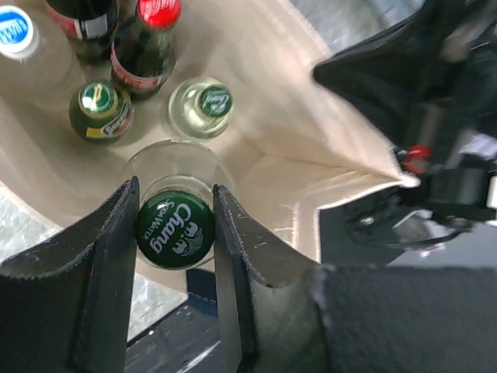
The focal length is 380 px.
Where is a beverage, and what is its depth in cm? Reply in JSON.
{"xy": [142, 56], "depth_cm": 29.4}
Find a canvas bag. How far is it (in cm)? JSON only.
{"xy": [300, 152], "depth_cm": 38.8}
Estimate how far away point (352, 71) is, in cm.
22.6
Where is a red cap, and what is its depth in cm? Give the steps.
Location: (159, 7)
Edge pixels: (138, 7), (181, 7)
Span in pixels = 181 - 138 = 43 px
Real span ~ 2.6 cm
Distance = focal length * real span / span in pixels = 380 * 2.6 / 43 = 23.0 cm
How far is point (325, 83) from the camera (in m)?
0.251
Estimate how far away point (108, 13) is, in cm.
30.9
